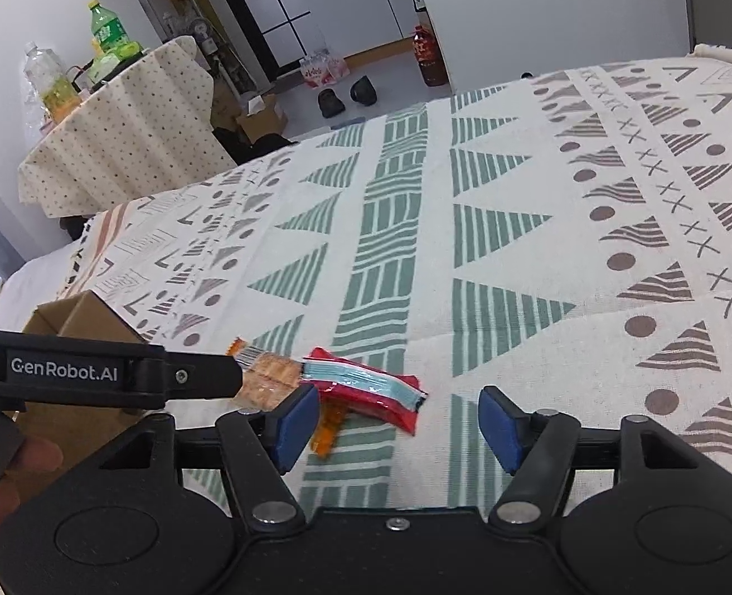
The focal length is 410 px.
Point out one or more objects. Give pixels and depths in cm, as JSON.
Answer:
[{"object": "red snack packet", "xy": [369, 390], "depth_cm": 20.8}, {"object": "cracker packet", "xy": [272, 373], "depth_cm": 24.5}]

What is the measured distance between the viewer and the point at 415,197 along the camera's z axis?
1.150 feet

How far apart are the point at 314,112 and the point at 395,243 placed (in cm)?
199.2

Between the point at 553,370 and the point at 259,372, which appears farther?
the point at 259,372

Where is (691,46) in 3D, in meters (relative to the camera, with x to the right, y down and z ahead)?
(1.126, -0.895, 0.919)

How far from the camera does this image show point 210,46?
2.56 metres

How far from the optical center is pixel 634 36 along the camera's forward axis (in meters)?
0.99

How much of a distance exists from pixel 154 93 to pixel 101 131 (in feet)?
0.48

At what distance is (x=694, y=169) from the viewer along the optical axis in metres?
0.23

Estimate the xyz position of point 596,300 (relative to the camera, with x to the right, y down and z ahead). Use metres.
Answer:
(0.130, 0.002, 0.209)

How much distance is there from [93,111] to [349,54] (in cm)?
212.1

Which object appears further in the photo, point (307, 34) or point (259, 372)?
point (307, 34)

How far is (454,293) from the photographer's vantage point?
25.7 centimetres

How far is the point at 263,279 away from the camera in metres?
0.36

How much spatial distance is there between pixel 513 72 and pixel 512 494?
4.933 ft

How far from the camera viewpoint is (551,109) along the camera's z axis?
0.36 m

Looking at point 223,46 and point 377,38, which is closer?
point 377,38

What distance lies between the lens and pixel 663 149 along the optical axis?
258 millimetres
